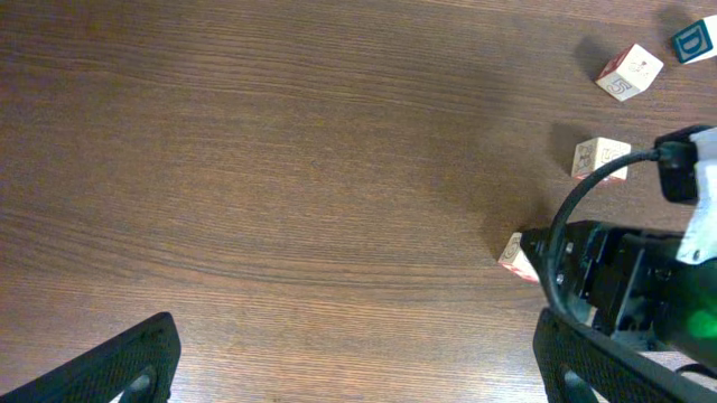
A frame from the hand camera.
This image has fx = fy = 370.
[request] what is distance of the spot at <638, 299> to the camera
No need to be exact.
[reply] Around 19 centimetres
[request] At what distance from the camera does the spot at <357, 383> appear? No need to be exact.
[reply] Around 30 centimetres
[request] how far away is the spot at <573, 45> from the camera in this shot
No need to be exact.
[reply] Around 34 centimetres
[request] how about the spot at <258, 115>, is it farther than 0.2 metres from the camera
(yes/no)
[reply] Yes
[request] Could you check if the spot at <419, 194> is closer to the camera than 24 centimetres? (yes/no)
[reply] No
